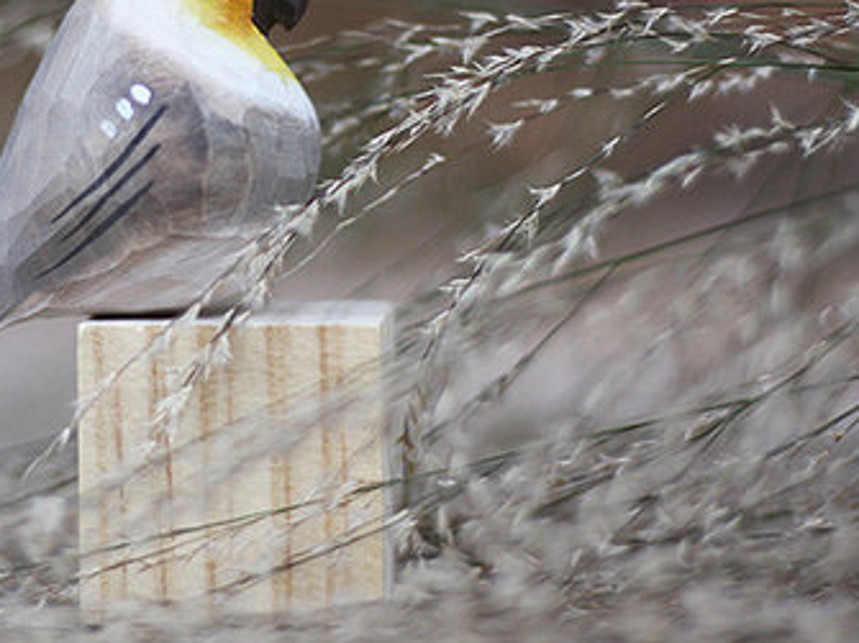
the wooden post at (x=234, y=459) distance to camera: 0.293 meters
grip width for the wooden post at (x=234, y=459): 0.041 meters
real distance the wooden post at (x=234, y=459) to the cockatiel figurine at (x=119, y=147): 0.043 meters
